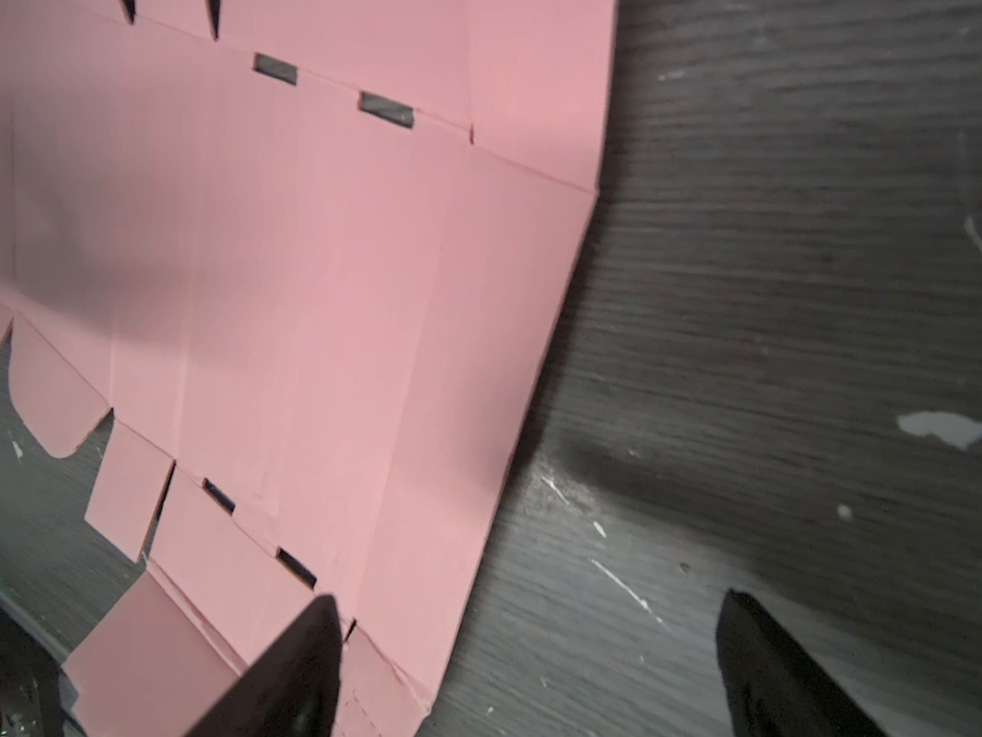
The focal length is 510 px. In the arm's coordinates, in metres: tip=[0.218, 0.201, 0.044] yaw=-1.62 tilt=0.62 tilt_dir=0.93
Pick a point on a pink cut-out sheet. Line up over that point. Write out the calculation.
Pink cut-out sheet: at (281, 275)
Spot straight below the gripper: (598, 533)
Gap right in the picture ≈ -0.100 m
Gap up in the picture ≈ 0.057 m
Picture right, in the arm's axes = (cos(yaw), sin(yaw)) = (cos(-1.62), sin(-1.62)) = (-0.049, -0.999)
Picture up, in the arm's axes = (-sin(yaw), cos(yaw)) = (0.999, -0.049)
Move = gap right * picture right + gap up * picture up = -0.100 * (-0.049, -0.999) + 0.057 * (0.999, -0.049) = (0.062, 0.097) m
Goal = tip + move = (0.218, 0.201) + (0.062, 0.097) = (0.280, 0.298) m
Length of the move = sqrt(0.062^2 + 0.097^2) = 0.115 m
Lined up before the move (within 0.02 m)? 0.115 >= 0.02, so no
